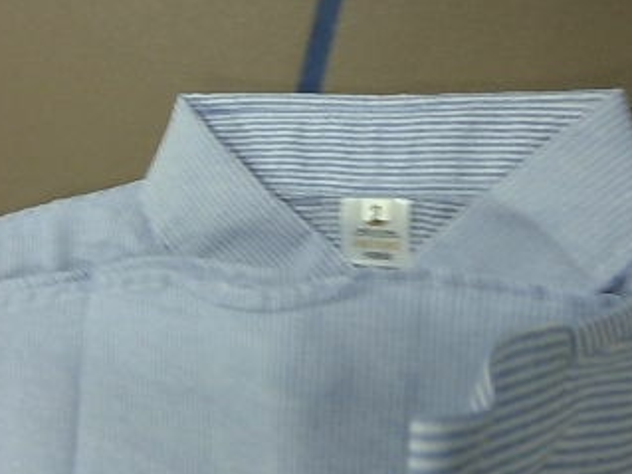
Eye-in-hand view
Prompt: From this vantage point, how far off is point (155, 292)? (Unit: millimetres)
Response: Around 357 millimeters.

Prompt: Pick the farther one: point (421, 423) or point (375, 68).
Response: Point (375, 68).

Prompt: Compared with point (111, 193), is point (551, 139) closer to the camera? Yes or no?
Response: Yes.

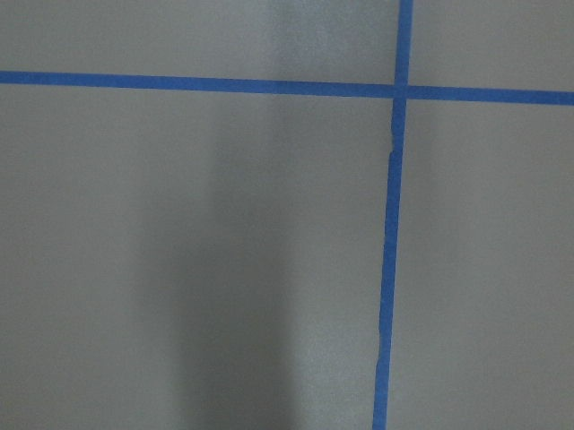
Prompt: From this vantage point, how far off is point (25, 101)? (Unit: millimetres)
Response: Around 328 millimeters.

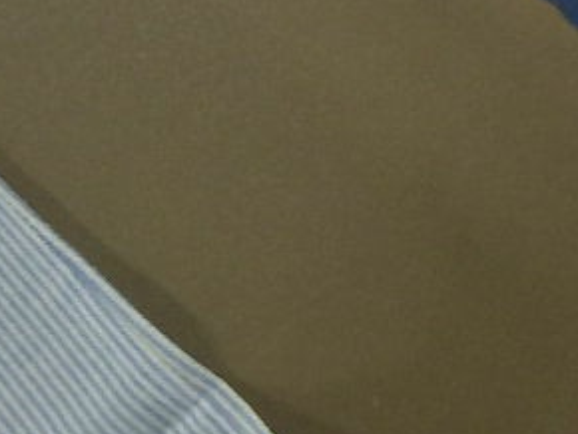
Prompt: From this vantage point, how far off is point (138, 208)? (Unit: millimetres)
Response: Around 199 millimeters.

